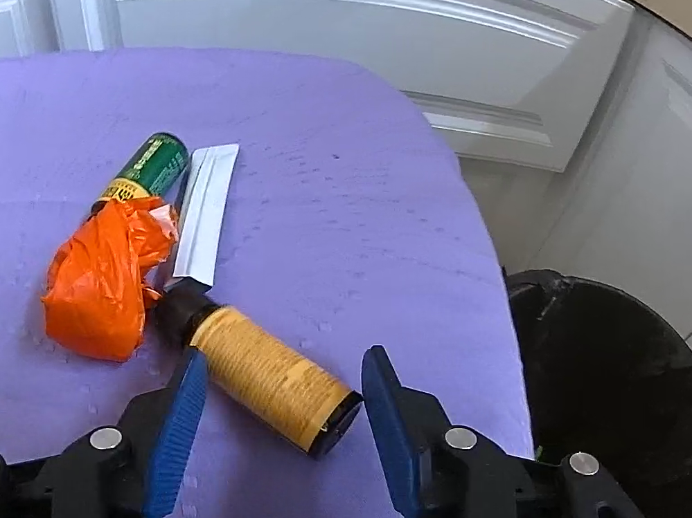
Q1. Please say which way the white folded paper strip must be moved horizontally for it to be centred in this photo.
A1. right

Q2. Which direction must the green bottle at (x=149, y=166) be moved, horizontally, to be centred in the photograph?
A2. right

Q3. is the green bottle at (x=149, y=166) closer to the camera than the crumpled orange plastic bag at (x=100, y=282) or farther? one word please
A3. farther

